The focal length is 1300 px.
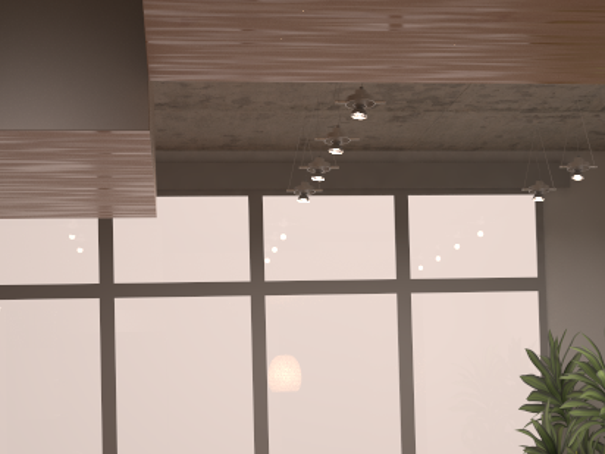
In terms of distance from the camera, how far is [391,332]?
898cm

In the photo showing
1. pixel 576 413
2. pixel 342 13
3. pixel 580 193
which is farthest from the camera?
pixel 580 193

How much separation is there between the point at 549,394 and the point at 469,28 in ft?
16.9

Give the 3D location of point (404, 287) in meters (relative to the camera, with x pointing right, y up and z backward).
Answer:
(0.71, -0.42, -9.02)

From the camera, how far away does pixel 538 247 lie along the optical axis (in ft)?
30.0

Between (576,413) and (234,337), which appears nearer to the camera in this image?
(576,413)

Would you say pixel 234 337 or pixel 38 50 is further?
pixel 234 337

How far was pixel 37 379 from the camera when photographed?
8.70 m

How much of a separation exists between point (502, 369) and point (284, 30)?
216 inches

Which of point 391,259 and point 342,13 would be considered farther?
point 391,259

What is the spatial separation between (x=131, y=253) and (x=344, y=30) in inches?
202

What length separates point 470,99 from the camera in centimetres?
762

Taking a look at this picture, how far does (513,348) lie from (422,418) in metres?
0.81

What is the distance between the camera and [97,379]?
874cm

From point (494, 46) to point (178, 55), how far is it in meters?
1.01

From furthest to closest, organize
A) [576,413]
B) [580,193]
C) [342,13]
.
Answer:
1. [580,193]
2. [576,413]
3. [342,13]

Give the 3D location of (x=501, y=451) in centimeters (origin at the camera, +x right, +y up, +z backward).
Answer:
(140, -158, -895)

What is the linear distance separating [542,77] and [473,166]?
15.0 ft

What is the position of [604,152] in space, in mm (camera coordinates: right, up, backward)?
(2176, 536, -9320)

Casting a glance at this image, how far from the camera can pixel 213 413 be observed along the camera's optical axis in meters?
8.79

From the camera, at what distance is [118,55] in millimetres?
4564

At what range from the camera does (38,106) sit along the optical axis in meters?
4.51

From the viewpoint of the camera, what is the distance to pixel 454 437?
893cm
